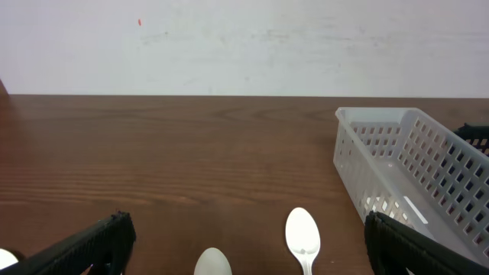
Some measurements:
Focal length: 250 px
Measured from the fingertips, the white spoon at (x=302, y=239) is 199 millimeters away.
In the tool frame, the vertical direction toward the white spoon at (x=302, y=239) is down.
